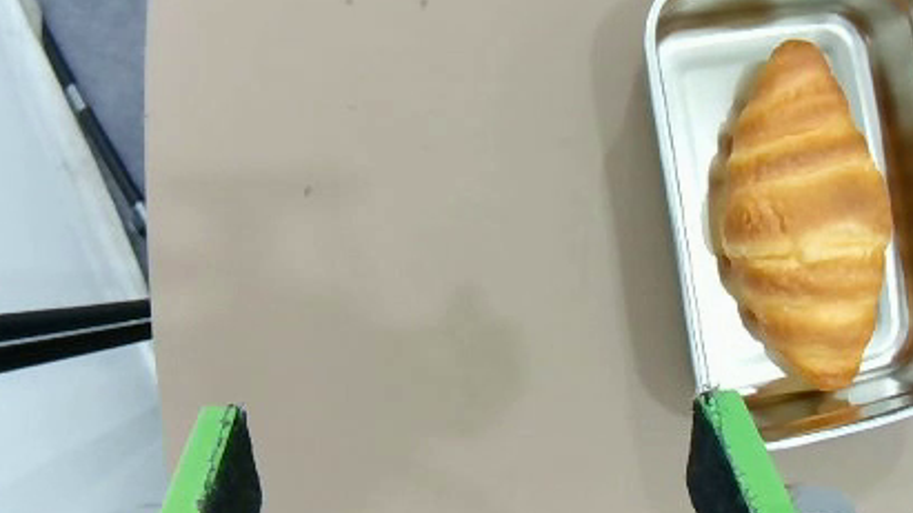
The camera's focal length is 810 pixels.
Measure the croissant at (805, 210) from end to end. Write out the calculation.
Real size ≈ 12.4 cm
Edge pixels: (779, 364), (830, 70)
Size in the image = sqrt((830 - 779)^2 + (364 - 70)^2) = 298 px
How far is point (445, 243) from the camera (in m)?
0.344
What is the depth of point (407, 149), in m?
0.345
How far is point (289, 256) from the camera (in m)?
0.343
